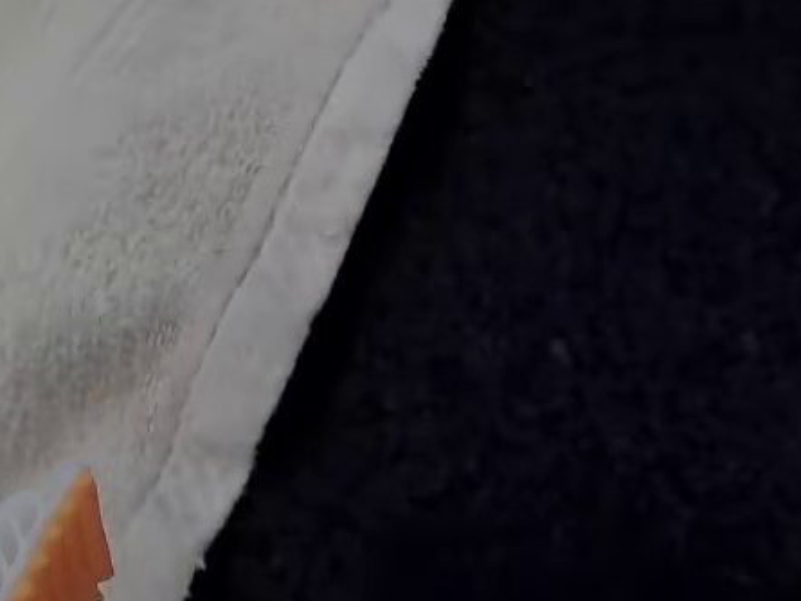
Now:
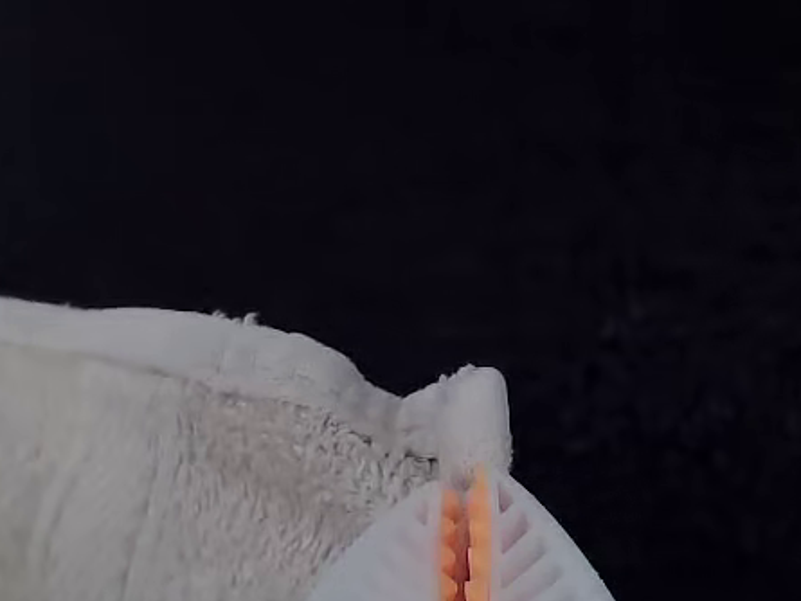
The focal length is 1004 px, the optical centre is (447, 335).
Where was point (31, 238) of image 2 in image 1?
out of view
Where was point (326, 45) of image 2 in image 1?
out of view
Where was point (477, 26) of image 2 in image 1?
out of view
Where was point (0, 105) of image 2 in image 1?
out of view
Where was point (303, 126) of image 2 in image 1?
out of view
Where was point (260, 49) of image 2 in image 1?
out of view
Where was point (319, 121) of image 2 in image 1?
out of view
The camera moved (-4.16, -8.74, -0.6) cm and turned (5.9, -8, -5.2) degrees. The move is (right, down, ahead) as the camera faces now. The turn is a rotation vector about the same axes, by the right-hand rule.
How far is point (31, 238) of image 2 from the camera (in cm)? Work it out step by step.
Same point in image 1: out of view, so can't triangulate
Estimated depth ≈ 29.9 cm
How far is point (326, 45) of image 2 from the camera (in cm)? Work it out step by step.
Same point in image 1: out of view, so can't triangulate
Estimated depth ≈ 29.4 cm
